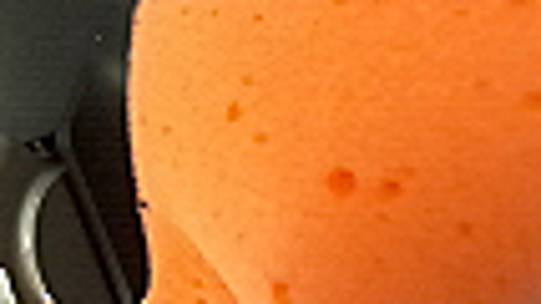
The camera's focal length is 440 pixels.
Q1. What distance separates the point at (48, 260) from the camera? Spell it out.
A1. Two hundred forty-seven millimetres.

Q2. The point at (48, 301) — depth? Spell it out.
A2. Two hundred forty-four millimetres.

Q3. is the point at (98, 134) nearer to camera compared to the point at (12, 296)
Write 1 for yes and 0 for no.
A3. 0

